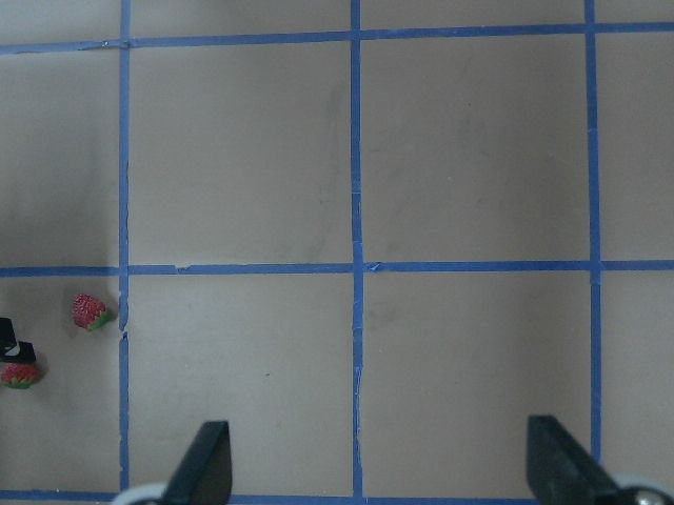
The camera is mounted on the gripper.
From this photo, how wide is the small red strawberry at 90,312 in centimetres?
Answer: 3.4
